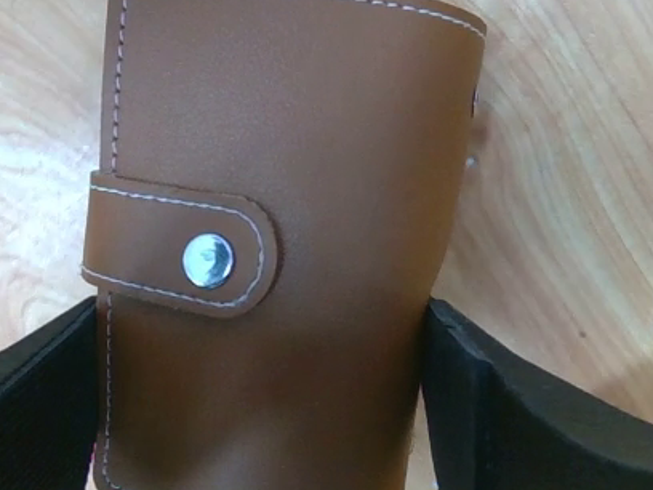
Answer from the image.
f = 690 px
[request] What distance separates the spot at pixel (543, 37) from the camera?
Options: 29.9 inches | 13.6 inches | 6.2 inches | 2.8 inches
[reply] 6.2 inches
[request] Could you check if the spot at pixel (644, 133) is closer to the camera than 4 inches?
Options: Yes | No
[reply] No
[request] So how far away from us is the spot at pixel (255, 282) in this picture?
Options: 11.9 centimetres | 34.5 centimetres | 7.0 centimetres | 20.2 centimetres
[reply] 11.9 centimetres
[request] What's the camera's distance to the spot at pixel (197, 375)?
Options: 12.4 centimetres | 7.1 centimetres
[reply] 12.4 centimetres
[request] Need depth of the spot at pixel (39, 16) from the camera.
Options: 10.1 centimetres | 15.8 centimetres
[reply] 15.8 centimetres
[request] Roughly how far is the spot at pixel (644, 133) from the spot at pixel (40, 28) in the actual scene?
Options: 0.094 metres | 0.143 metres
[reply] 0.143 metres
